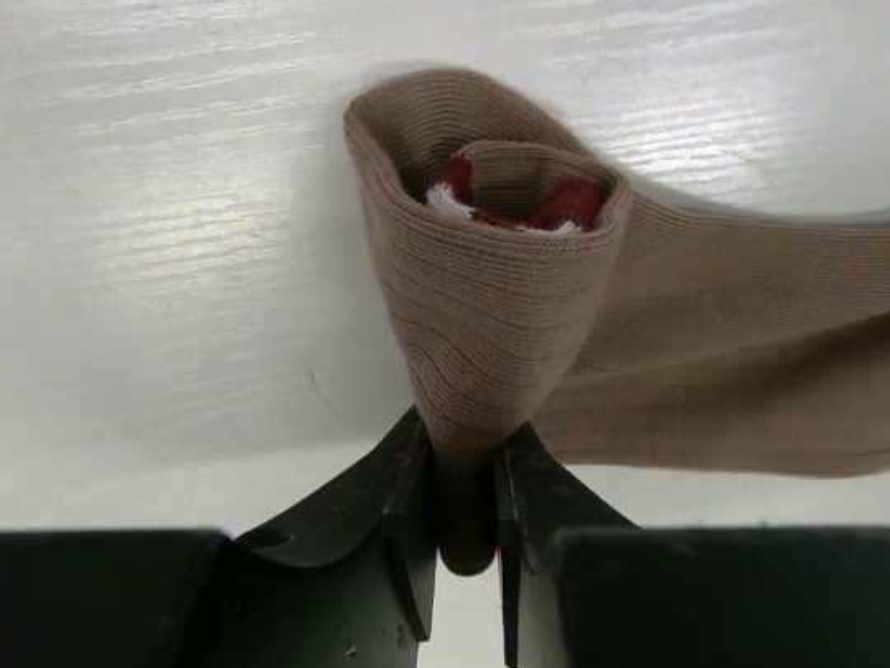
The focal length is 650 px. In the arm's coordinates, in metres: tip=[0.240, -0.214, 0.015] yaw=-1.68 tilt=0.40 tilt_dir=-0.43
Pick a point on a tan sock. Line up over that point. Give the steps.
Tan sock: pixel (679, 335)
Spot straight below the gripper: (467, 414)
Offset right in the picture ≈ 0.049 m
Offset up in the picture ≈ 0.016 m
Picture right, in the arm's axes = (cos(yaw), sin(yaw)) = (cos(-1.68), sin(-1.68)) = (-0.109, -0.994)
Picture up, in the arm's axes = (-sin(yaw), cos(yaw)) = (0.994, -0.109)
Move = offset right × picture right + offset up × picture up = 0.049 × (-0.109, -0.994) + 0.016 × (0.994, -0.109) = (0.011, -0.050) m
Goal = tip + move = (0.240, -0.214) + (0.011, -0.050) = (0.251, -0.264) m
Length of the move = √(0.011² + (-0.050)²) = 0.051 m
Already lined up (within 0.02 m)? 0.051 ≥ 0.02, so no
